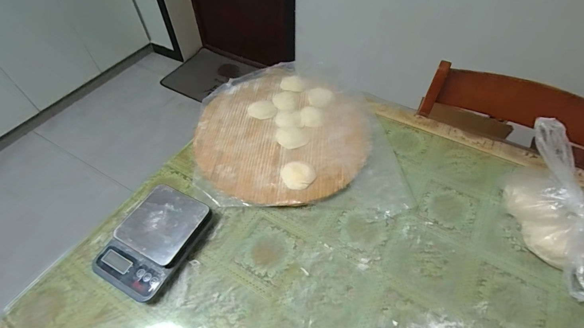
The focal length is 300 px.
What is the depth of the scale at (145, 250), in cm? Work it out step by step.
Opposite edges: (188, 195), (116, 287)
Real span ≈ 20.8 cm
Span in pixels = √((188 − 116)² + (287 − 195)²) = 117 px
Distance from the camera = focal length × real span ÷ span in pixels = 300 × 20.8 ÷ 117 = 53.3 cm
